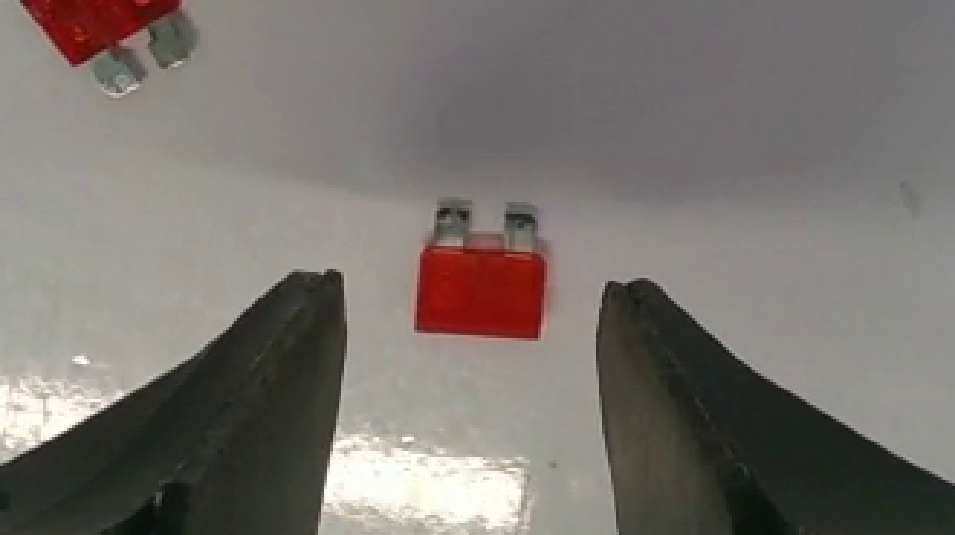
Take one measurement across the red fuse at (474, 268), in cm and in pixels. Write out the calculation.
Actual span ≈ 1.8 cm
Opposite edges: (422, 264), (546, 275)
Span in pixels = √((546 - 422)² + (275 - 264)²) = 124 px
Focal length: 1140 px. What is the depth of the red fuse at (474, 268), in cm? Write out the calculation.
Distance from the camera = focal length · actual span / span in pixels = 1140 · 1.8 / 124 = 16.5 cm
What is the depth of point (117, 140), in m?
0.17
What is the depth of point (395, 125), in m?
0.17
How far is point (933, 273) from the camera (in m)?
0.17
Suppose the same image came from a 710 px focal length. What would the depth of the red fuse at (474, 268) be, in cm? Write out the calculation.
Distance from the camera = focal length · actual span / span in pixels = 710 · 1.8 / 124 = 10.3 cm
